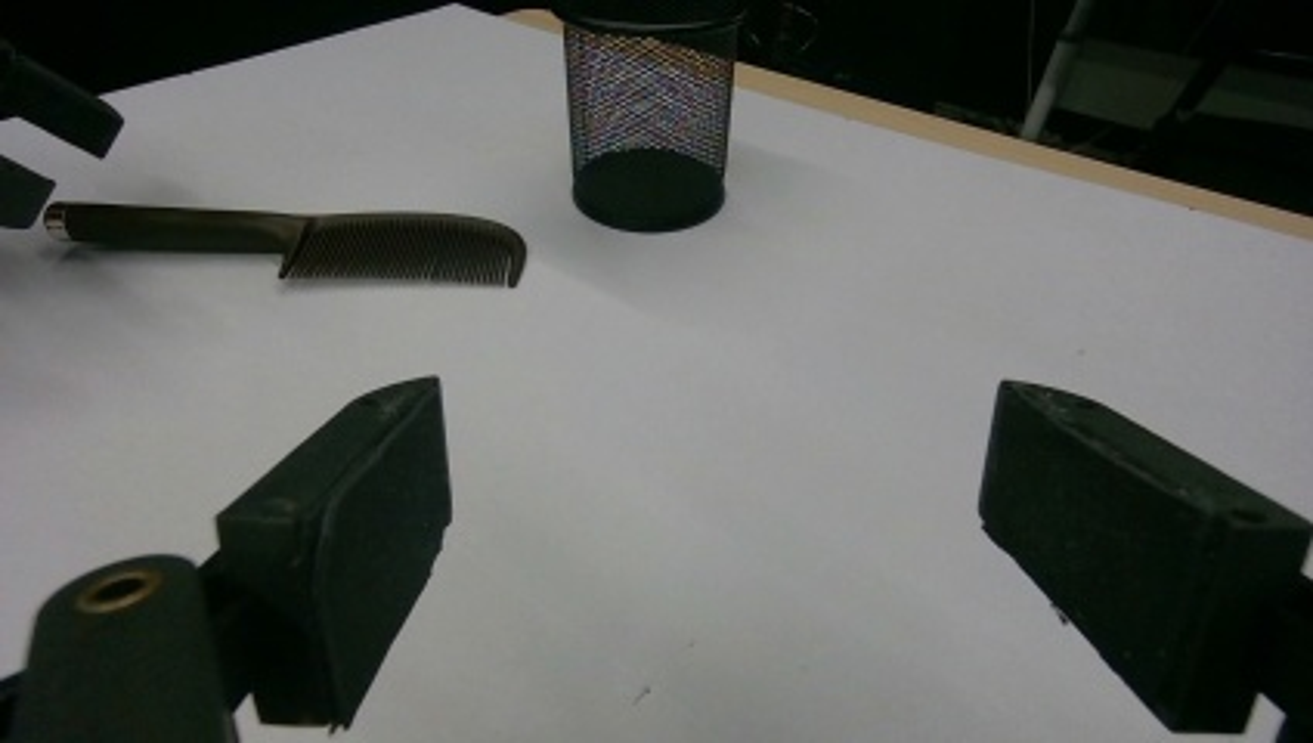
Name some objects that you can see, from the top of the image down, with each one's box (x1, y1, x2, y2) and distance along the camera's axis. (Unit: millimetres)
black mesh pen holder: [554, 0, 746, 232], 290 mm
black comb: [43, 201, 526, 288], 320 mm

